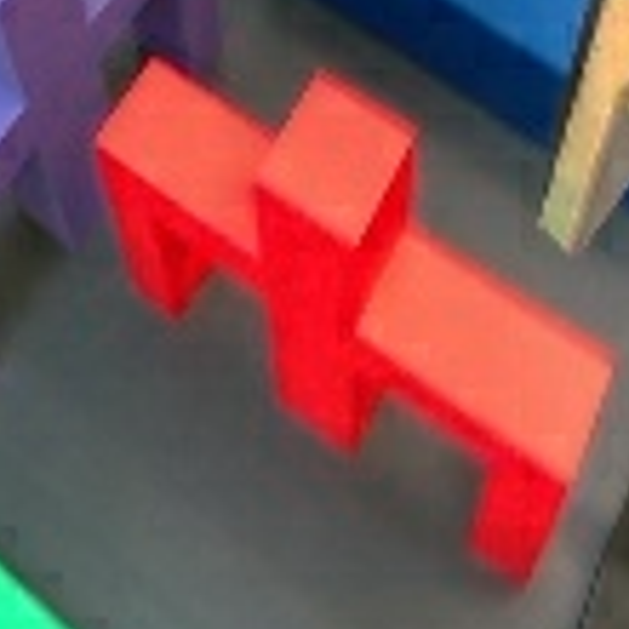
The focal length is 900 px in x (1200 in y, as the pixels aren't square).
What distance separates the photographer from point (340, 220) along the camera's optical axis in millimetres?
218

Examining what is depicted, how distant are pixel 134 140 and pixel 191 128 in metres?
0.02

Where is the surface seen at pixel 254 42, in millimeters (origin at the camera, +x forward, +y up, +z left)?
(370, 86, 25)

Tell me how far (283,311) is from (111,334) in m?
0.09

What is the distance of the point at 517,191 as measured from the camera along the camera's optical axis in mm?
340

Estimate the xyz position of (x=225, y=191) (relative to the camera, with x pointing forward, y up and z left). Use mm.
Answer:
(261, 27, 26)

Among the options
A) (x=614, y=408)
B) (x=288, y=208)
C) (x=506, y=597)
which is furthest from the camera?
(x=614, y=408)

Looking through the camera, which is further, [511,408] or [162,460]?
[162,460]

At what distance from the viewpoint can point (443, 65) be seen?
13.87 inches

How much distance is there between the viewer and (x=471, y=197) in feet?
1.11

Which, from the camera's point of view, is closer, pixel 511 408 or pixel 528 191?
pixel 511 408

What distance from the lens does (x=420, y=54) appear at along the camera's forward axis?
1.170 feet

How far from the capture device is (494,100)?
34.6 centimetres

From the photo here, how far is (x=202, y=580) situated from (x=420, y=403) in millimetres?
88

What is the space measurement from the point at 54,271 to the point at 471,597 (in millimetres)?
170

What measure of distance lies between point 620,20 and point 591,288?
0.22 m

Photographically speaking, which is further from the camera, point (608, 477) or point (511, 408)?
point (608, 477)

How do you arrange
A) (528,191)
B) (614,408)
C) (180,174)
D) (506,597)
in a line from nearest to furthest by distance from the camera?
(180,174) < (506,597) < (614,408) < (528,191)

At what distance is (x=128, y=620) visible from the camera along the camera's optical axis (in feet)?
0.94

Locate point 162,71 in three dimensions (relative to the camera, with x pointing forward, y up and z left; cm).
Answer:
(27.8, 5.8, 4.8)

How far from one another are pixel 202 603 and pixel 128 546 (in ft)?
0.09

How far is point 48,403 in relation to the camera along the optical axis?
31.2cm

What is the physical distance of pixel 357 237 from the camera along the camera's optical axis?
217mm
